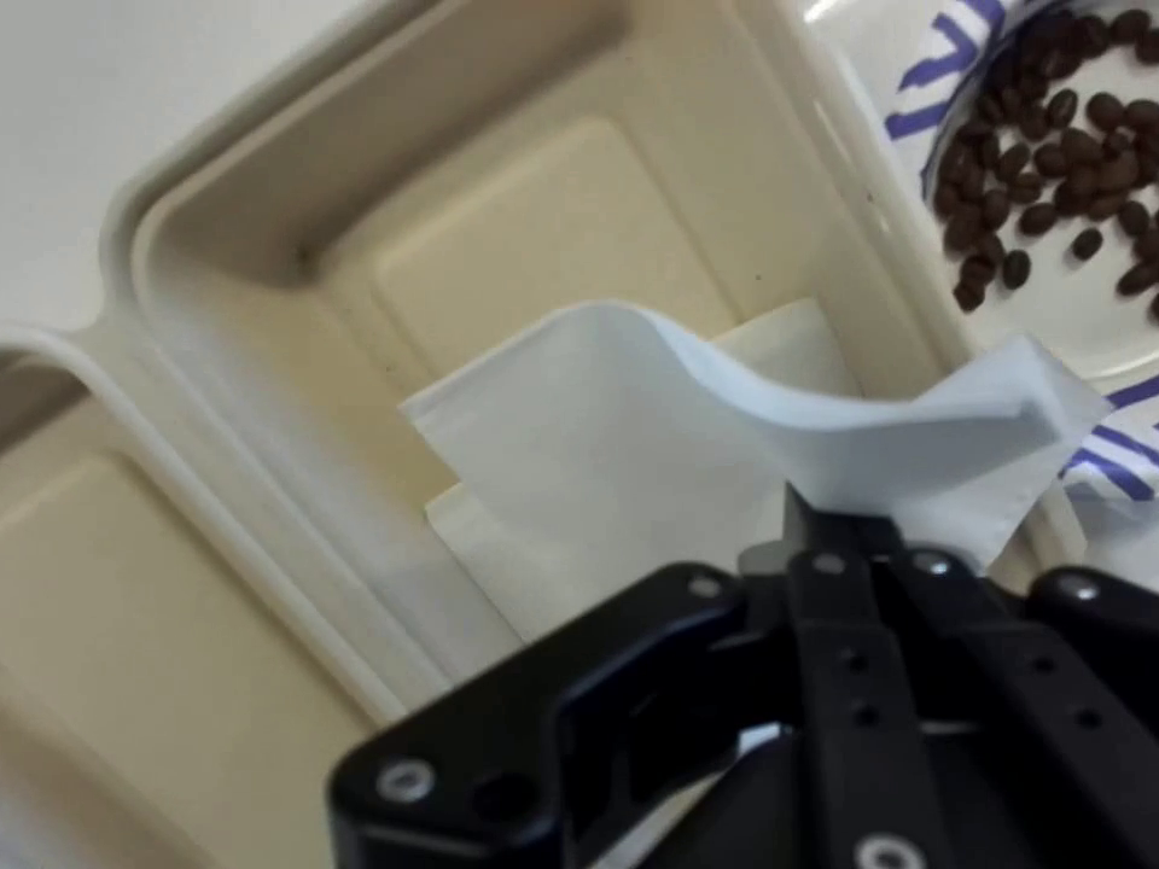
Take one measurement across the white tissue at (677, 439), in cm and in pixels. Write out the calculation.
Actual size: about 12.7 cm
Edges: (440, 454), (1104, 414)
Apparent size = sqrt((1104 - 440)^2 + (454 - 414)^2) = 665 px
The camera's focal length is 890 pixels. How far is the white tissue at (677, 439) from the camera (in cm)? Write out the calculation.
Depth = focal length * actual size / apparent size = 890 * 12.7 / 665 = 17.0 cm
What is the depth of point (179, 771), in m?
0.28
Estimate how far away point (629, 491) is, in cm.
18.8
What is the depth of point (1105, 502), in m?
0.27
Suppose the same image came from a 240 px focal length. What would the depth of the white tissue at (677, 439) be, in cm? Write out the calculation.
Depth = focal length * actual size / apparent size = 240 * 12.7 / 665 = 4.6 cm
